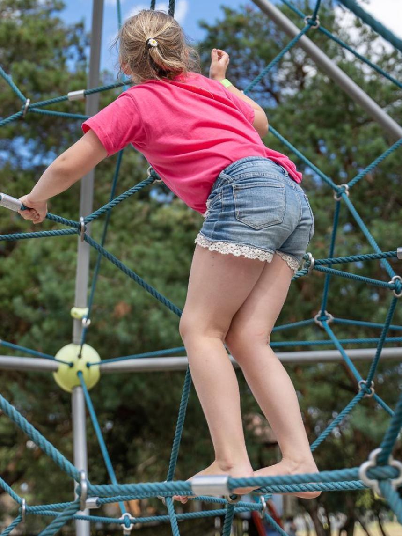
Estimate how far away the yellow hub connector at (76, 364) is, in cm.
274.0
